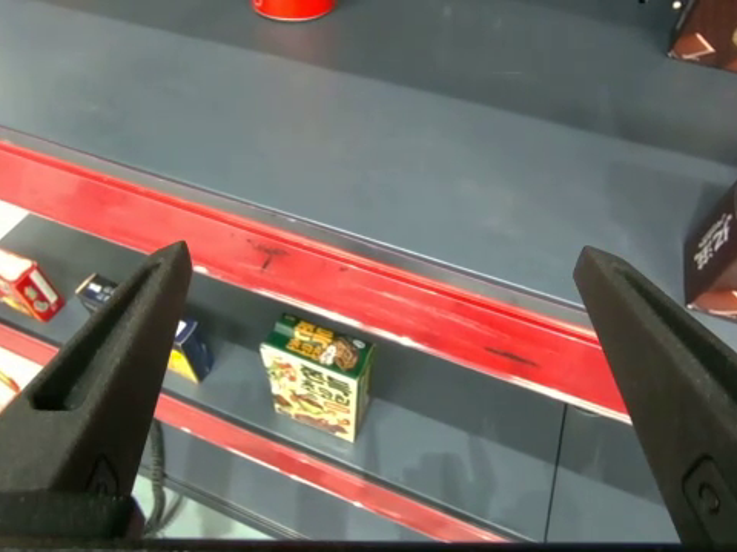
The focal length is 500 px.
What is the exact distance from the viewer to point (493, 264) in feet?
0.875

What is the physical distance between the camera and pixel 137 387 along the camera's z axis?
0.090 metres

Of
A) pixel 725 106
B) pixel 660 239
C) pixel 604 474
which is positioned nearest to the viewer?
pixel 660 239

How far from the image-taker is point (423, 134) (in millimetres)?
326

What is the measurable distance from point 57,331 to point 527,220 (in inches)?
25.45

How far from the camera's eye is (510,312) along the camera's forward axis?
25.5cm

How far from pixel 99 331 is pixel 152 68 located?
32.4 cm

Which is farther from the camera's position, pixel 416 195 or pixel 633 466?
pixel 633 466

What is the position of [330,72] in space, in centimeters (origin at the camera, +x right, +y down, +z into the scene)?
(-2.7, -14.6, 35.9)

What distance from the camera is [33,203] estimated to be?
12.54 inches

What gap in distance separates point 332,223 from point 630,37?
0.309m

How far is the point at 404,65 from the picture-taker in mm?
369

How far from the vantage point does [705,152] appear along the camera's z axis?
0.334 meters

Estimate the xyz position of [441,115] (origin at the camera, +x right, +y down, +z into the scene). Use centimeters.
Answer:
(4.9, -10.8, 33.9)

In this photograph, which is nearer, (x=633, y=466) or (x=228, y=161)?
(x=228, y=161)

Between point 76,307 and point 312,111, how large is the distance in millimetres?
540

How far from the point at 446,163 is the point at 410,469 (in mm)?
396

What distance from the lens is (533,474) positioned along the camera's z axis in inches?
22.75

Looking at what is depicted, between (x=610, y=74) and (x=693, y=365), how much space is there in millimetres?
358

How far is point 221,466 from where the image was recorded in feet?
2.982

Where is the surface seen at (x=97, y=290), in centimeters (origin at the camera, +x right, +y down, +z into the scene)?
(-32.7, 1.8, 59.7)

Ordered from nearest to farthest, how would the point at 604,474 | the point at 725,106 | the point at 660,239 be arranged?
the point at 660,239 < the point at 725,106 < the point at 604,474

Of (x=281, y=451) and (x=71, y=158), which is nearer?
(x=71, y=158)
